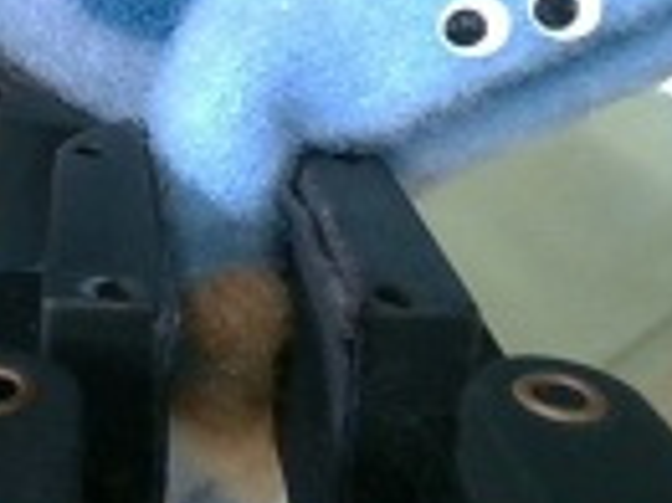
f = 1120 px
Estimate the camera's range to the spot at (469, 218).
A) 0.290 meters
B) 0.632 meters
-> A)
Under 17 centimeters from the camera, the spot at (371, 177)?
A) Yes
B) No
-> A)
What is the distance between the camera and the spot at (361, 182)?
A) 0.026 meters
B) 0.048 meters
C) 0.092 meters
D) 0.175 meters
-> C)
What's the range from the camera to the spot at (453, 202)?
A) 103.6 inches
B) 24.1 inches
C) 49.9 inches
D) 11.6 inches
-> D)
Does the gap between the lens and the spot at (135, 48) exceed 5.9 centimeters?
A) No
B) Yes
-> B)
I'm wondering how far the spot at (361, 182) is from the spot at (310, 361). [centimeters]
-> 1.6 centimeters.
